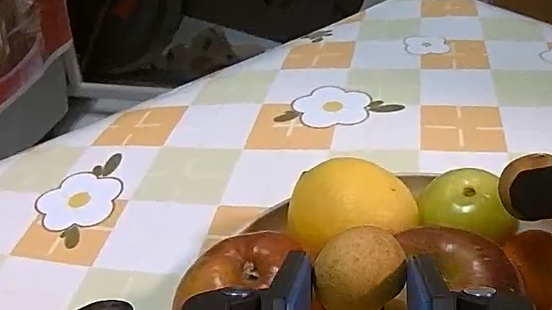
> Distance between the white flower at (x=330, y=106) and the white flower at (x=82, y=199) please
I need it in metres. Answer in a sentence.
The actual distance between the white flower at (x=330, y=106) and the white flower at (x=82, y=199) is close to 0.172 meters.
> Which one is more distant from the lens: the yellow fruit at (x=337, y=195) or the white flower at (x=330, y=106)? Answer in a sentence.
Of the yellow fruit at (x=337, y=195) and the white flower at (x=330, y=106), the camera is farther from the white flower.
